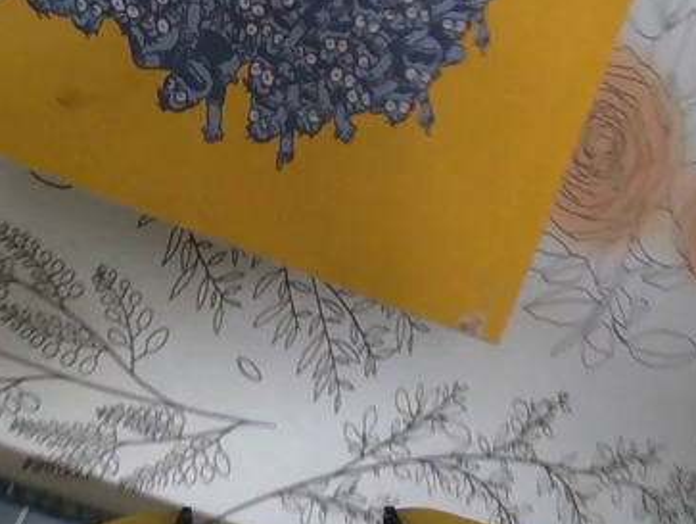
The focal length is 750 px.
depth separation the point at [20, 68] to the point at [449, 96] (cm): 2.9
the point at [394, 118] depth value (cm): 11.9
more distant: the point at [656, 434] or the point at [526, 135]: point at [656, 434]
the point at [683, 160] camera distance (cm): 16.5
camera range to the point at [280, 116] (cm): 11.1
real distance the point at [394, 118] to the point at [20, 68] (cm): 5.6
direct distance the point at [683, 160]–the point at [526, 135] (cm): 5.4
